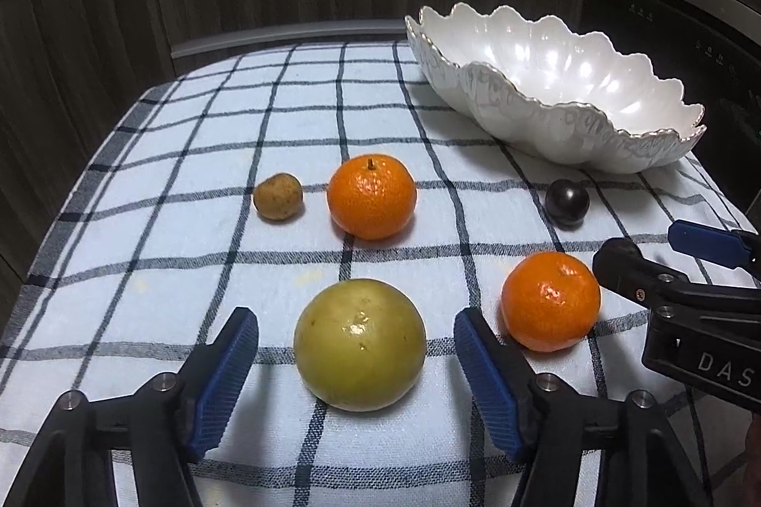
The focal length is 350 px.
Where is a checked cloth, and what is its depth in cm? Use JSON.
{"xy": [157, 244], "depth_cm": 18.1}
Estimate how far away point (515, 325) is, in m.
0.127
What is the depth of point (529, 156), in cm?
23.7
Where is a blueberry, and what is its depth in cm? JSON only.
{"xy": [565, 200], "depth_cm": 18.0}
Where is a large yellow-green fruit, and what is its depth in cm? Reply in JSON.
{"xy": [361, 337], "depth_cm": 10.3}
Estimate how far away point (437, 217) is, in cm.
19.6
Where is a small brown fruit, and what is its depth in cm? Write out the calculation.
Location: (278, 197)
Edges: (257, 211), (300, 184)
Size in pixels = sqrt((300 - 257)^2 + (211 - 184)^2) = 51 px
Actual size ≈ 2.8 cm
Distance from the camera = focal length * actual size / size in pixels = 350 * 2.8 / 51 = 19.2 cm
